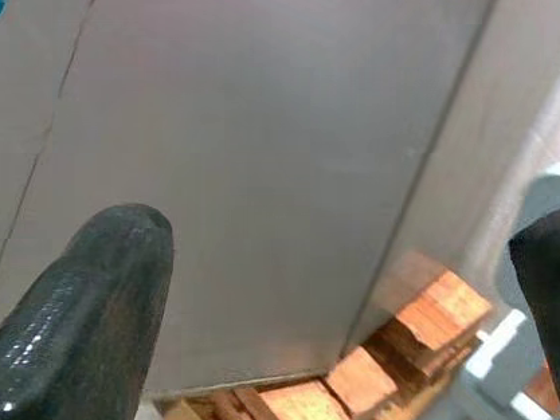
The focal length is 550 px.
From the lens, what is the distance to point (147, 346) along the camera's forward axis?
0.09 m

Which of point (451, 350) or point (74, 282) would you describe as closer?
point (74, 282)

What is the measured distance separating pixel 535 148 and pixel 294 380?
1.655ft

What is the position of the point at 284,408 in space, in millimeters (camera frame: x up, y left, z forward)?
(-270, -6, 736)

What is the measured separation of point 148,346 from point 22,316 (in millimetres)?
25

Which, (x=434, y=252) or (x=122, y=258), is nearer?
(x=122, y=258)

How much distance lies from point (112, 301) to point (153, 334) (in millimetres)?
21

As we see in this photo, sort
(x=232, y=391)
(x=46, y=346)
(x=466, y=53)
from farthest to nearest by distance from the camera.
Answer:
(x=232, y=391) → (x=466, y=53) → (x=46, y=346)

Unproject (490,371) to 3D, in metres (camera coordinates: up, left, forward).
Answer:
(-0.199, -0.260, 0.653)

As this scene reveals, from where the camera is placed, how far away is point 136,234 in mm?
86

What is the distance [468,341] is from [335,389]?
10.95 inches

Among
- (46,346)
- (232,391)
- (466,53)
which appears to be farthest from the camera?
(232,391)

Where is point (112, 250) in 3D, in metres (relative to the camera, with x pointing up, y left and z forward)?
(-0.006, 0.024, 0.080)

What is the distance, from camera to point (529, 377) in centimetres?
60.5

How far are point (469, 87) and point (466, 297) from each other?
46.2 centimetres

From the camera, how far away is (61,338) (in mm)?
64

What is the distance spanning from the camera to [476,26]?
1.693 ft

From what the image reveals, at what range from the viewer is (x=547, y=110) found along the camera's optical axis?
777mm

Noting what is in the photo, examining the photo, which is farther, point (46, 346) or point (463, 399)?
point (463, 399)

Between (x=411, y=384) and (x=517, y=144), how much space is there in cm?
40.5

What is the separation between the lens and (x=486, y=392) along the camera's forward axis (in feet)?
2.22

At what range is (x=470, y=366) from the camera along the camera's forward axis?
68.1 centimetres

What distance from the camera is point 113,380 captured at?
0.07m
